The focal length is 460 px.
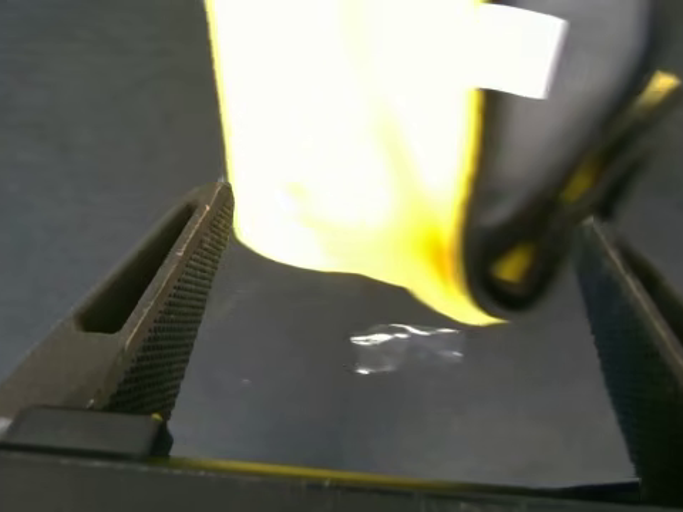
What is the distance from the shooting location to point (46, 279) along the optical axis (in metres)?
0.238

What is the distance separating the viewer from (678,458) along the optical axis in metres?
0.075

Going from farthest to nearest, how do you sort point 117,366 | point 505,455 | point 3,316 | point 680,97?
point 505,455 > point 3,316 > point 680,97 > point 117,366

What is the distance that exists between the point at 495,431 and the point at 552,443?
39 mm

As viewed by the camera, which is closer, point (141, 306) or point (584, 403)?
point (141, 306)

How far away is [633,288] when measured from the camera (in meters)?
0.092

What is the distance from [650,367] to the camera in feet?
0.271

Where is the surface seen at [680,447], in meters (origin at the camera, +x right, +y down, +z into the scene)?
(0.056, 0.032, 0.074)

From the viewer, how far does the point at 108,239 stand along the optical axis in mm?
226

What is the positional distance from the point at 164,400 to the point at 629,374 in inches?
3.63

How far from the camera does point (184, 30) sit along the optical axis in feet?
0.597

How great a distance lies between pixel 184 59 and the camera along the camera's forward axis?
0.613 ft

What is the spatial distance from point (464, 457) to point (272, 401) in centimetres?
12.7

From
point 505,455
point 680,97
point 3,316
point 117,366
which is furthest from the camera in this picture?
point 505,455

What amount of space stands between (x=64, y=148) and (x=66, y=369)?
17.1 cm

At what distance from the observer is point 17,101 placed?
19.7cm

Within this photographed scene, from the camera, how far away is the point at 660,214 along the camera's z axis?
0.210 m

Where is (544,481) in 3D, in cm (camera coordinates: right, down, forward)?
(13.5, 15.0, 30.0)

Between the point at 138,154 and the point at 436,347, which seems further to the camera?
the point at 436,347

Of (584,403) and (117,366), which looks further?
(584,403)

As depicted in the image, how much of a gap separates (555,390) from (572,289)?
0.224 ft

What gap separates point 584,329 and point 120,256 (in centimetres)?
24.3

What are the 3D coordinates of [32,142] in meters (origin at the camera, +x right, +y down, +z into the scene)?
(-0.136, -0.050, 0.205)
